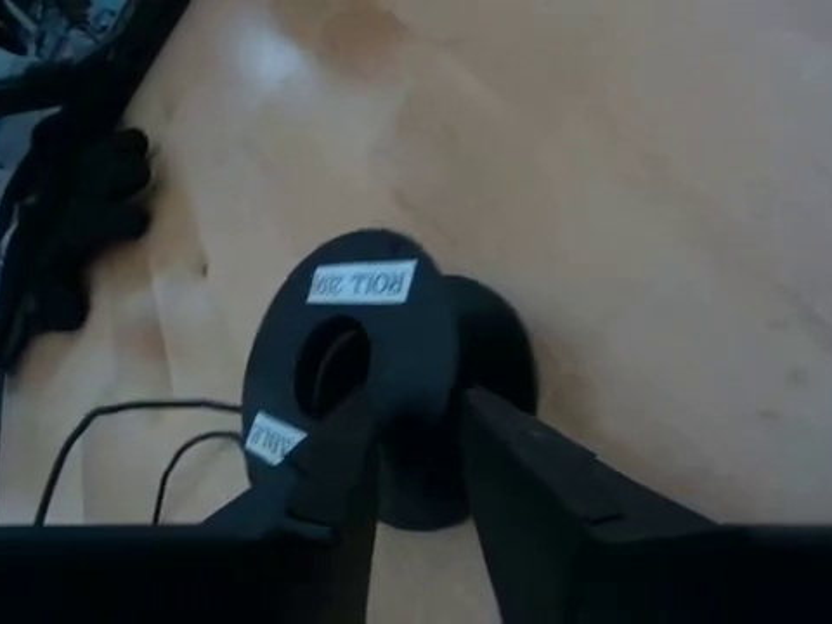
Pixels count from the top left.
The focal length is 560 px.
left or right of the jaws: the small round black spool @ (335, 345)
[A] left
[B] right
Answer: A
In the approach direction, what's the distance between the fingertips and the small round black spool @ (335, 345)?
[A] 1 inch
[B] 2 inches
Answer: A
